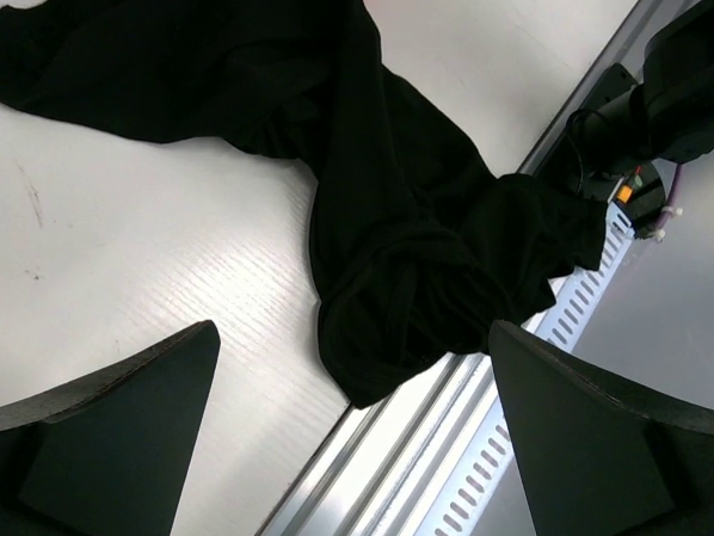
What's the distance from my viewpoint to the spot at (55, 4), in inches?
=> The camera is 11.7 in from the spot at (55, 4).
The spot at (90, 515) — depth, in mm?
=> Its depth is about 80 mm.
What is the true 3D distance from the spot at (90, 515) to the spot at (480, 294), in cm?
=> The distance is about 27.6 cm.
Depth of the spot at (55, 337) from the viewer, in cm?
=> 27.1 cm or so.
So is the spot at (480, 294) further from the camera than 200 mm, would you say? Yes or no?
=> yes
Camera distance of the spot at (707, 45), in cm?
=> Somewhere near 30.1 cm.
